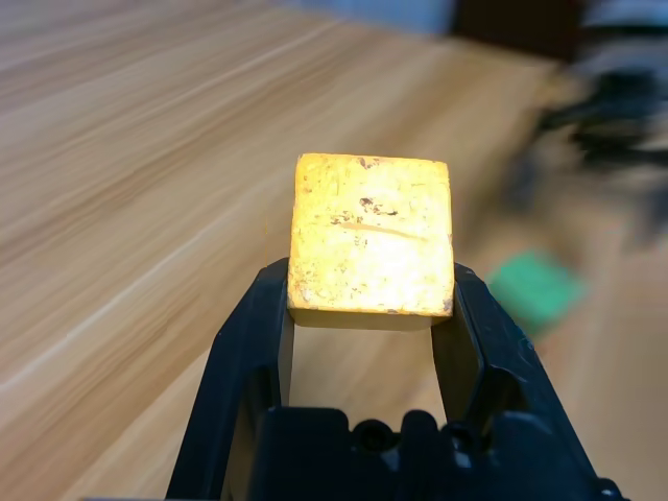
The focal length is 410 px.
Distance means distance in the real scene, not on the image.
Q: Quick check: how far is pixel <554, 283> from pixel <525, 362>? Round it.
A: 18 cm
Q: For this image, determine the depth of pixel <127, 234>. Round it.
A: 35 cm
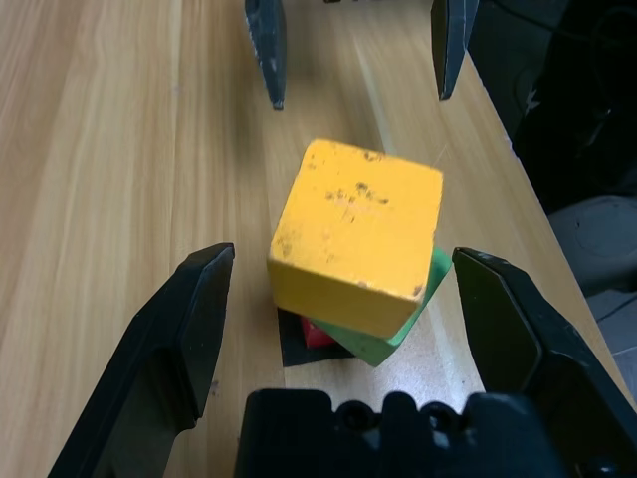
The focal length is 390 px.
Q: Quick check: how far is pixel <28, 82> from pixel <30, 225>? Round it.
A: 12 cm
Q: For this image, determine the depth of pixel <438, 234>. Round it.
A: 23 cm
